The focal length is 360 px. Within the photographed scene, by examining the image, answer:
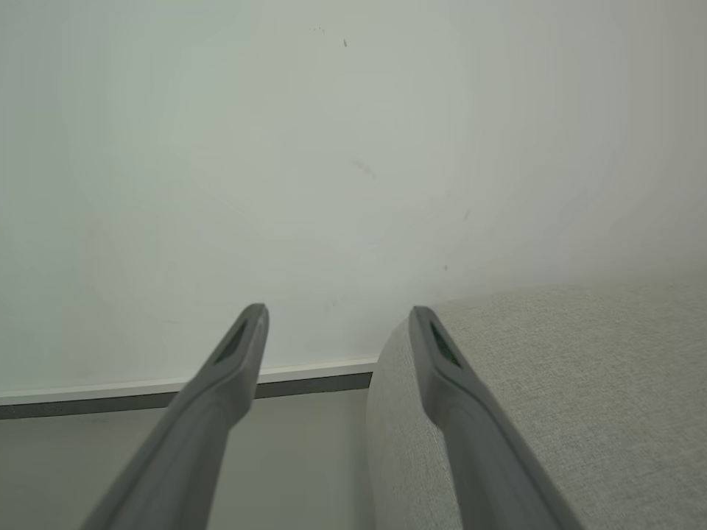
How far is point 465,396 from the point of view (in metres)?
0.077

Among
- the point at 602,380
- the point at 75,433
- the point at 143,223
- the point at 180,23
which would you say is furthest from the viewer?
the point at 75,433

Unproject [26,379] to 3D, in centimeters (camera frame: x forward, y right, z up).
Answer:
(62.8, -61.2, -21.2)

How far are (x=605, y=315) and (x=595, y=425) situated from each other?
0.124 meters

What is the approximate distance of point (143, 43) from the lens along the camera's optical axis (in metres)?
0.444

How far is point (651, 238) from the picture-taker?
2.037 ft

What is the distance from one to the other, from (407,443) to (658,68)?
599mm

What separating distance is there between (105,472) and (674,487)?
707 millimetres

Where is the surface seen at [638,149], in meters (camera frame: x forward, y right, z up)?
(0.551, 0.424, 0.172)

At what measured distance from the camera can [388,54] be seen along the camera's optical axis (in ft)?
1.562

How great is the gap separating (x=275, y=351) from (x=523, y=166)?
1.677 ft

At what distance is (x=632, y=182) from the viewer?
57.4 cm

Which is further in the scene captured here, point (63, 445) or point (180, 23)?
point (63, 445)

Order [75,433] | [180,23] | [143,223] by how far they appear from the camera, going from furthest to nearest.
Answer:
1. [75,433]
2. [143,223]
3. [180,23]

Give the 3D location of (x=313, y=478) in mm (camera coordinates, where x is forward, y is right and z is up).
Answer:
(537, -63, -333)

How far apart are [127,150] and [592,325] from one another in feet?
1.890

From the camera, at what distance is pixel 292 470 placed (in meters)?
0.549

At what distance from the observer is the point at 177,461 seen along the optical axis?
0.060 m

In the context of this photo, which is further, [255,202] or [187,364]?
[187,364]

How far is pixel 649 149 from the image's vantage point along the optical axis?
55.2 centimetres

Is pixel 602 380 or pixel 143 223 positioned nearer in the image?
pixel 602 380

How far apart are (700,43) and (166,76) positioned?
0.706 metres

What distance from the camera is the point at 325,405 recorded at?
0.668 meters
